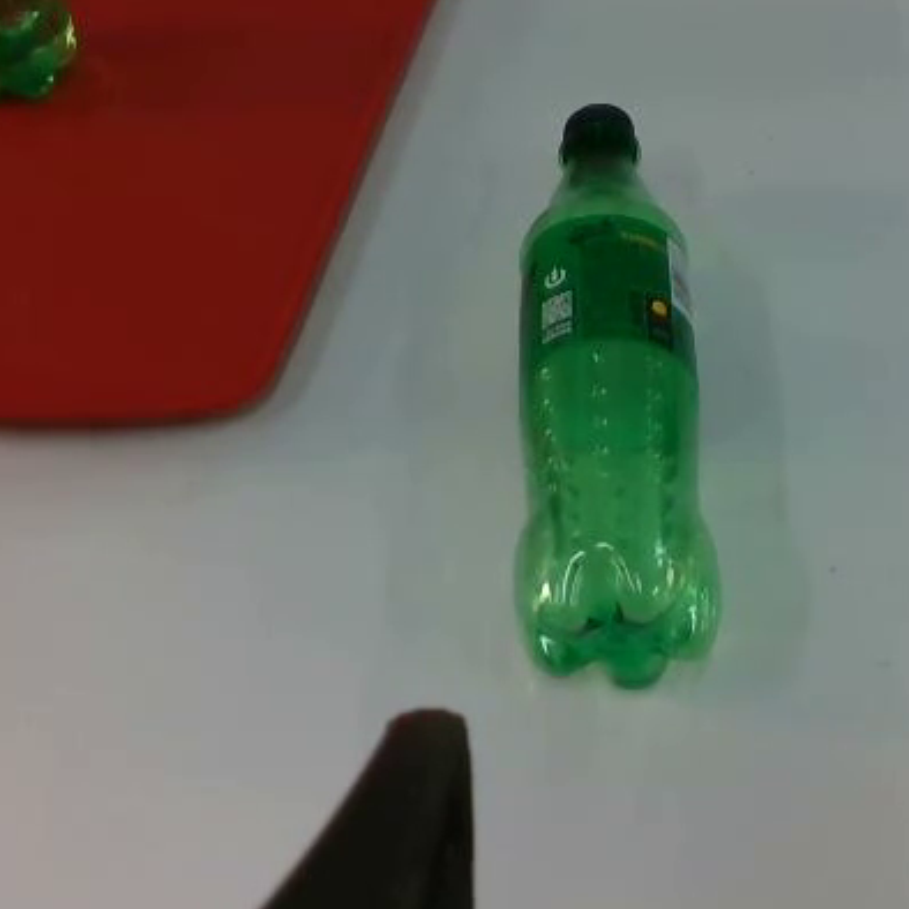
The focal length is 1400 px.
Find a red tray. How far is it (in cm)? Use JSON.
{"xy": [104, 252], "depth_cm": 57.7}
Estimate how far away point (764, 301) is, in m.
0.54
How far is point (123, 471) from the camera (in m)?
0.51
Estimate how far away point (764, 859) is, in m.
0.40
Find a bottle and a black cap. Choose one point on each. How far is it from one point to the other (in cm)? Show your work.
Bottle: at (617, 564), depth: about 41.8 cm
Black cap: at (596, 128), depth: about 54.8 cm
Offset across the image: about 15.7 cm
Depth offset = 54.8 - 41.8 = 13.0 cm
Straight-line distance = sqrt(offset across the image^2 + depth offset^2) = sqrt(15.7^2 + 13.0^2) = 20.4 cm
